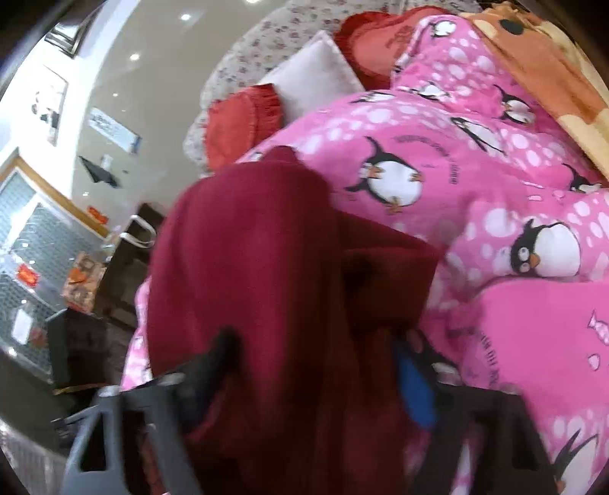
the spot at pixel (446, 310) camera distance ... 112 mm
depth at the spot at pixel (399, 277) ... 99 mm
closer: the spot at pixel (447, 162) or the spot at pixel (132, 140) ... the spot at pixel (447, 162)
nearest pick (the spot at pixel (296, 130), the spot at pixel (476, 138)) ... the spot at pixel (476, 138)
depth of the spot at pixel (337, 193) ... 154 mm
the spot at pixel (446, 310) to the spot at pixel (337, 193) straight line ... 103 mm
